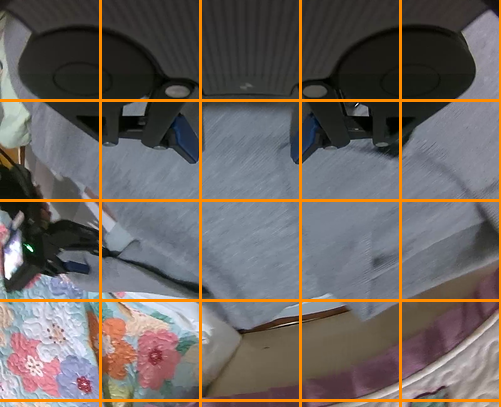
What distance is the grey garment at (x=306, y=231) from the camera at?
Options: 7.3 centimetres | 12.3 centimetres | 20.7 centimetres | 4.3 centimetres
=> 20.7 centimetres
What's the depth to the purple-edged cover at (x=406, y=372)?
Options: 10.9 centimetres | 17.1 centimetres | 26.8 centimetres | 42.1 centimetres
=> 17.1 centimetres
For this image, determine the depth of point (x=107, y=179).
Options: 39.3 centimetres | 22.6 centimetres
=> 22.6 centimetres
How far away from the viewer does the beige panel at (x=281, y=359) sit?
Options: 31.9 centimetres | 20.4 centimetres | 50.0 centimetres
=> 31.9 centimetres
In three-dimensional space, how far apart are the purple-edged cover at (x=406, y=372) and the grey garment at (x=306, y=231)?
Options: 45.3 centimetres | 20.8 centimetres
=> 20.8 centimetres
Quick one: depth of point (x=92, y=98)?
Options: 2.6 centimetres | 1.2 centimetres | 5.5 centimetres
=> 5.5 centimetres
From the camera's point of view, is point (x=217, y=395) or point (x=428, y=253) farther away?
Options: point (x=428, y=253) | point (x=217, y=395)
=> point (x=217, y=395)
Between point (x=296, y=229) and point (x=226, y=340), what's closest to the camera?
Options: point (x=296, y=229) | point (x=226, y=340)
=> point (x=296, y=229)
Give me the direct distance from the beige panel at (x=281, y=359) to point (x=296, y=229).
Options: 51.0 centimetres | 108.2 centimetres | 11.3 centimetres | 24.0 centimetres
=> 24.0 centimetres
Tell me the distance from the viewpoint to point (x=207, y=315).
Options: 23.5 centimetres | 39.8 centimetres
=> 39.8 centimetres
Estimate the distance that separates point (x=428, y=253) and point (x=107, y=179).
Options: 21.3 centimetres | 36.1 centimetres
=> 36.1 centimetres
